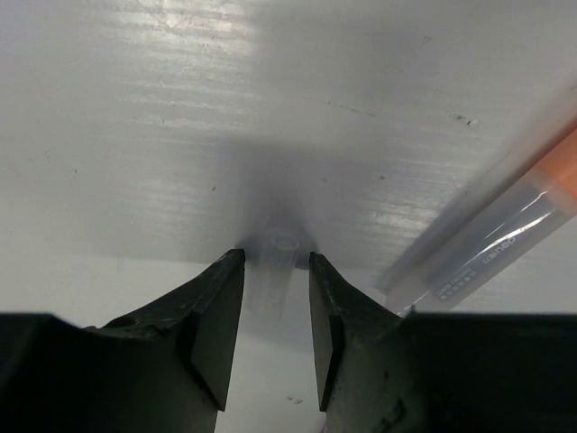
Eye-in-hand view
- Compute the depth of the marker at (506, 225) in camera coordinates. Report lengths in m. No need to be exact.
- 0.13m
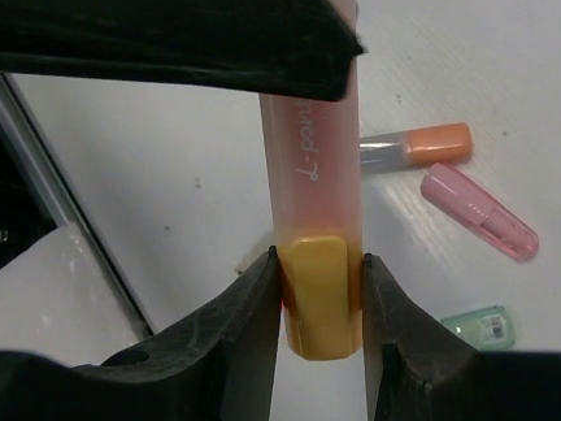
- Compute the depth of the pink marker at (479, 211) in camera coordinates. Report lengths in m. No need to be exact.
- 0.32m
